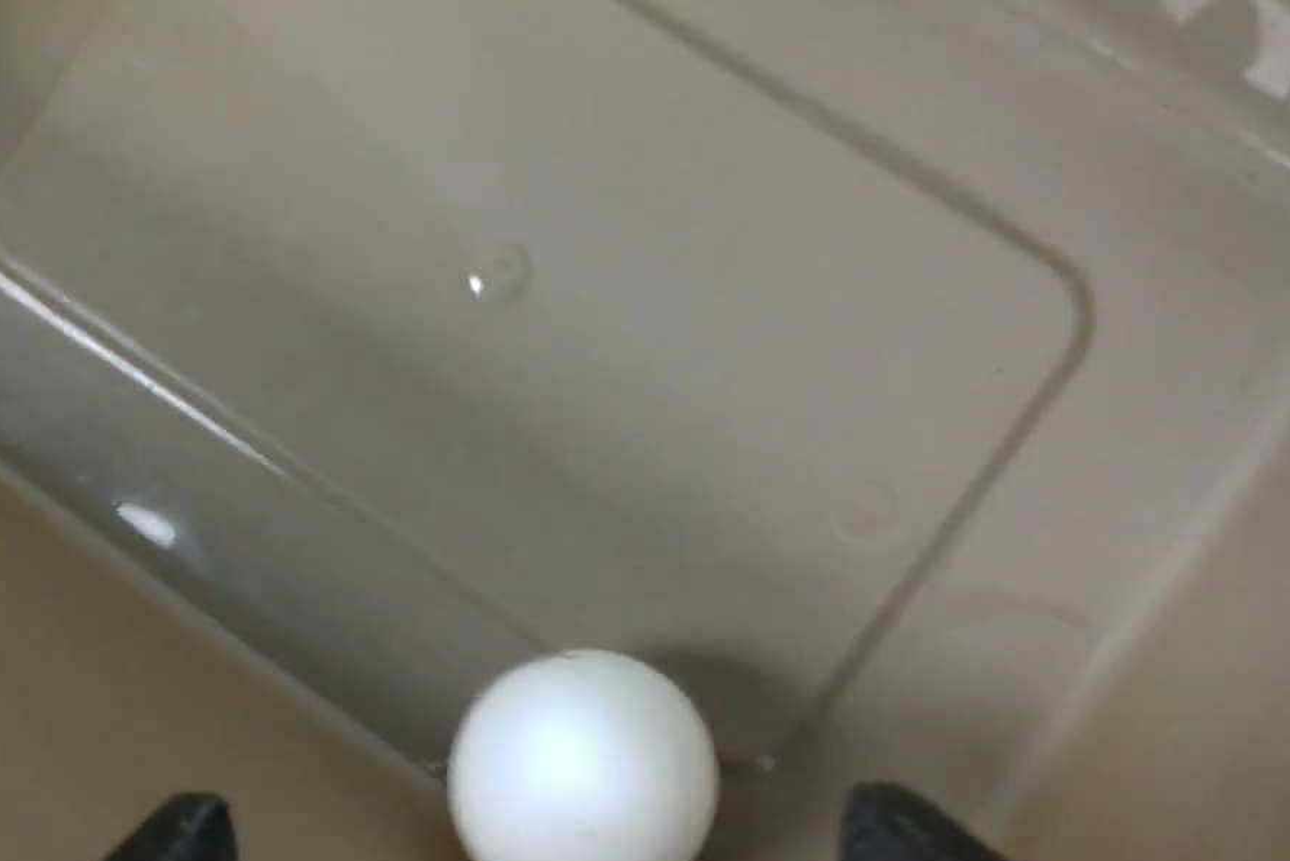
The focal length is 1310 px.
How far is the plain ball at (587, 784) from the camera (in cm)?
20.0
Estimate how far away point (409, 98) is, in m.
0.235
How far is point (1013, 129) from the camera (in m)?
0.219
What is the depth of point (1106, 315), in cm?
21.7
